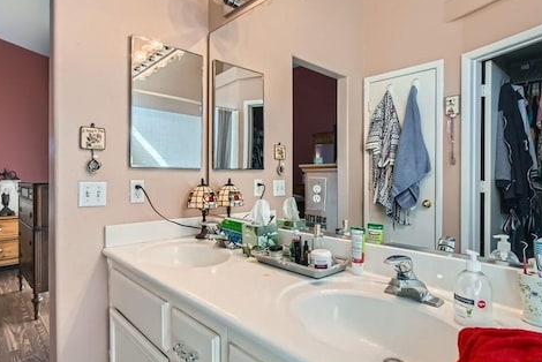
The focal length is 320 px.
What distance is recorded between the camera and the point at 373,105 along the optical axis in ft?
3.68

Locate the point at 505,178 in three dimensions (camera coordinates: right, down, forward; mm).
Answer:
(631, -9, 860)

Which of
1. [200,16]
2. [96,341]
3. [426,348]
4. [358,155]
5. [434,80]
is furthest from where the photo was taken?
[200,16]

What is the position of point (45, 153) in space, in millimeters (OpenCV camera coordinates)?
(-3163, -384, 4469)

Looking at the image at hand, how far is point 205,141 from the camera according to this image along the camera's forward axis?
1.80 meters

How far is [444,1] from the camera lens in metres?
0.97

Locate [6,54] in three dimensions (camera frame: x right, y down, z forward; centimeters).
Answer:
(-338, -161, 405)

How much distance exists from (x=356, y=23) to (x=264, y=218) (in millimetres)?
867

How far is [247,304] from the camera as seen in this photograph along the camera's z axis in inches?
32.2

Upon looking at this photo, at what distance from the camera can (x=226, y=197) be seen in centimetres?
175

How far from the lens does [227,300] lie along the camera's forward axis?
0.85m

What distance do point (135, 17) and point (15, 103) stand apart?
145 inches

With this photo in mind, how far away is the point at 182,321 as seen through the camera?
95cm

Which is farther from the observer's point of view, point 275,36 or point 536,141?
point 275,36

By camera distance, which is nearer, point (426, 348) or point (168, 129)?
point (426, 348)

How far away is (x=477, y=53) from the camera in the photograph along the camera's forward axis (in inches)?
35.9

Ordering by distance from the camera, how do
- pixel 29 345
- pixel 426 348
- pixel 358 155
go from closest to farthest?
pixel 426 348 → pixel 358 155 → pixel 29 345

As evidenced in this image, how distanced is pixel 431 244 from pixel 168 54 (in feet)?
4.89

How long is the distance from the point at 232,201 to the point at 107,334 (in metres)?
0.85

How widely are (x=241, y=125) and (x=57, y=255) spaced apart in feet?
3.43

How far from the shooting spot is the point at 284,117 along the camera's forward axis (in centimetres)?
154

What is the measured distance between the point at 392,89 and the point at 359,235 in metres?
0.50

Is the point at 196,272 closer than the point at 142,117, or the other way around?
the point at 196,272
